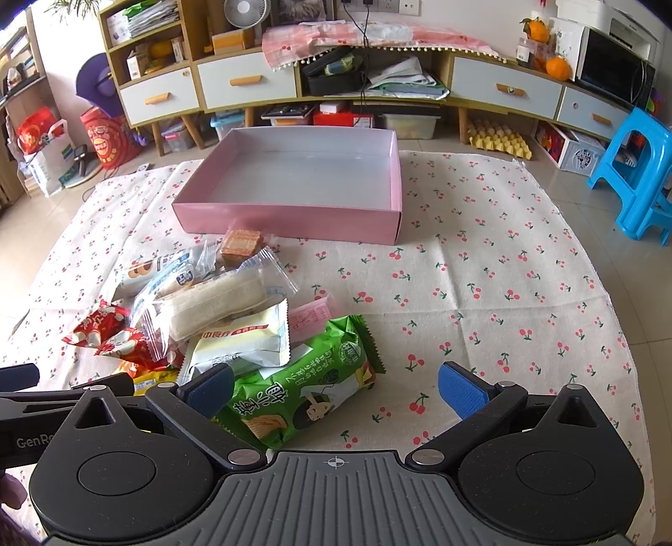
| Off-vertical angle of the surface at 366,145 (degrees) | 9° |
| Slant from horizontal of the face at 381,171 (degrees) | 1° |
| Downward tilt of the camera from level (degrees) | 50° |
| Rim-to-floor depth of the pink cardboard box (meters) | 0.04 m |
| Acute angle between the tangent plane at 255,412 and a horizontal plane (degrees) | 48° |
